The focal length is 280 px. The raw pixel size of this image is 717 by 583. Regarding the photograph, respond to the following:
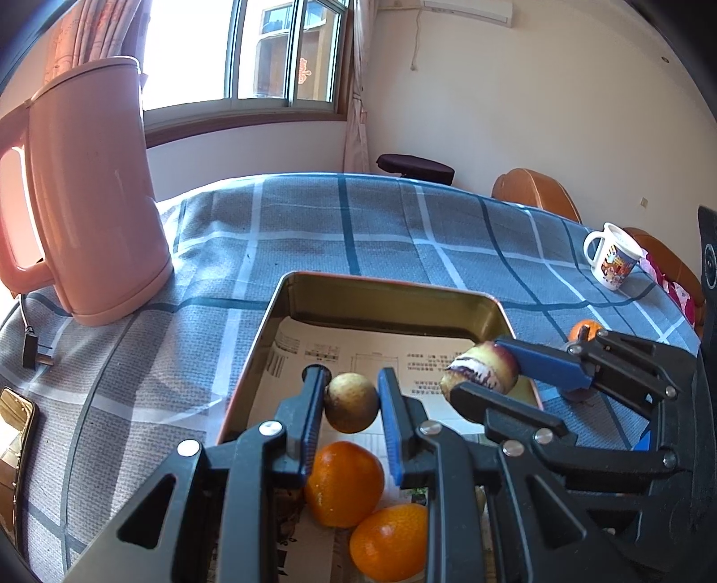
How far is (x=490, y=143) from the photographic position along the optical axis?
1799mm

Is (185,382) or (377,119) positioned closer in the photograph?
(185,382)

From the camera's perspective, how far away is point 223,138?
95.2cm

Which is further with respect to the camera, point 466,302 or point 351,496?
point 466,302

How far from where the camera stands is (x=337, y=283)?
0.180 m

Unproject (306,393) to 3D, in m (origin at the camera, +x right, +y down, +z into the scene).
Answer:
(-0.016, 0.032, 0.097)

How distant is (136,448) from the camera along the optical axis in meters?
0.106

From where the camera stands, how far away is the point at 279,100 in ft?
4.073

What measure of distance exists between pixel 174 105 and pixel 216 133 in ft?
0.823

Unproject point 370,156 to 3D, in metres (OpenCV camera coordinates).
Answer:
(0.183, -1.388, 2.254)

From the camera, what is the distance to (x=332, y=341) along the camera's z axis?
0.190 metres

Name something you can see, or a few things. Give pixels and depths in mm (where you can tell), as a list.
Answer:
- small round brownish-yellow fruit (351,402): 104 mm
- pink electric kettle (85,197)
- paper-lined metal tray (381,298): 187 mm
- phone (16,431)
- blue checked tablecloth (359,224): 300 mm
- printed white mug (612,258)

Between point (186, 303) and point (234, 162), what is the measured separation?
3.881 feet

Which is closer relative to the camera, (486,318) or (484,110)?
(486,318)

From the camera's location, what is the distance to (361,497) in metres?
0.091

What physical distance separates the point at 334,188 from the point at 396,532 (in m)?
0.335

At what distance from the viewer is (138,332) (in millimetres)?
171

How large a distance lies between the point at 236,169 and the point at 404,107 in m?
1.668
